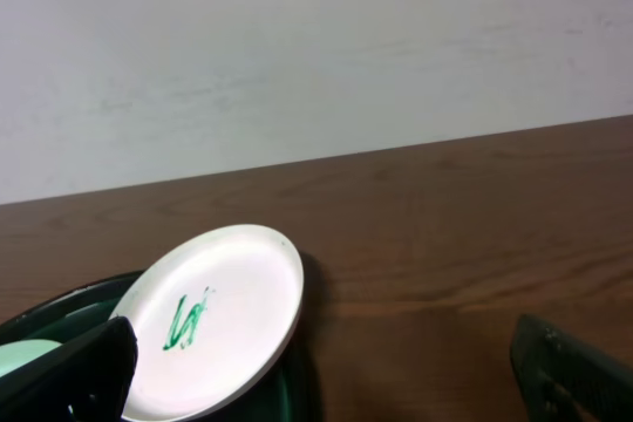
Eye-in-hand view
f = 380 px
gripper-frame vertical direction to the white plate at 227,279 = down
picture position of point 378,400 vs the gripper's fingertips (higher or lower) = lower
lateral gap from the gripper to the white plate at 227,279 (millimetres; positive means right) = -87
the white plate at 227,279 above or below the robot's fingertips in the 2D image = above
